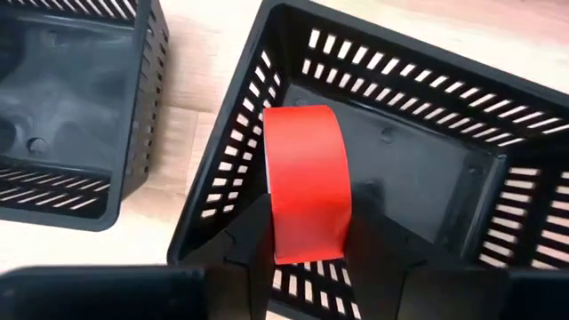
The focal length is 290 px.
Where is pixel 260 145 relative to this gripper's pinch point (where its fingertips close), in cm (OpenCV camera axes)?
(-2.3, -2.6, 4.5)

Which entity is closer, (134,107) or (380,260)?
(380,260)

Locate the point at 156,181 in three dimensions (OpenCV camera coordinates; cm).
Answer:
(-7.1, 1.2, 16.1)

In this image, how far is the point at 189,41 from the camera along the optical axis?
6.40 inches

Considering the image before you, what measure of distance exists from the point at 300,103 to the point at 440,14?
9.6cm

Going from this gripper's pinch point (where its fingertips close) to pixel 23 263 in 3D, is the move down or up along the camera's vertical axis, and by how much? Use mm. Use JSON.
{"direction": "down", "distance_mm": 39}

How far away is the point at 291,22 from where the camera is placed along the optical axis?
0.379 ft

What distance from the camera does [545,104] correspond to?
0.110 metres

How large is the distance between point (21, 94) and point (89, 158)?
0.171ft

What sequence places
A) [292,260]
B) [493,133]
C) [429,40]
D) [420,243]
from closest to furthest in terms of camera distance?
[420,243] < [292,260] < [493,133] < [429,40]

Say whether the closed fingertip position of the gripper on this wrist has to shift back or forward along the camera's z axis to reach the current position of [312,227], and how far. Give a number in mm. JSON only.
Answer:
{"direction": "back", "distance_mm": 19}

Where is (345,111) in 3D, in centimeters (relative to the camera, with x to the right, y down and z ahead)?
(3.5, -2.7, 16.1)

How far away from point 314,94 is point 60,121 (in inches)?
5.57

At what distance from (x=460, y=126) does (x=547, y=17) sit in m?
0.090

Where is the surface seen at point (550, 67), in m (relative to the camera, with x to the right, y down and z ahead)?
(0.153, -0.053, 0.164)

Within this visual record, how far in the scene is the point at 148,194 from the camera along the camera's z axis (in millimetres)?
161

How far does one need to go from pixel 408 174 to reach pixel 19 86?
0.729 feet

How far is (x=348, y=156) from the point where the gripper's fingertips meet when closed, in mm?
61

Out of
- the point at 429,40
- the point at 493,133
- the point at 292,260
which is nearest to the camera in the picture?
the point at 292,260

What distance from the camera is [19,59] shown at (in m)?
0.159

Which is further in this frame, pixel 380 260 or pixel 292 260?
pixel 292 260

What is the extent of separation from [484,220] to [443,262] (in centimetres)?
12.3

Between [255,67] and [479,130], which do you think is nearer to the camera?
[255,67]

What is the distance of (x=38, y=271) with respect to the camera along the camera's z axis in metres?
0.034

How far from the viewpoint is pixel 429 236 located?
160 mm

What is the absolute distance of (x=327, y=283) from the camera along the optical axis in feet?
0.430

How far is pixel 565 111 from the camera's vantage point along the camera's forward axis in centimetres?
11.0
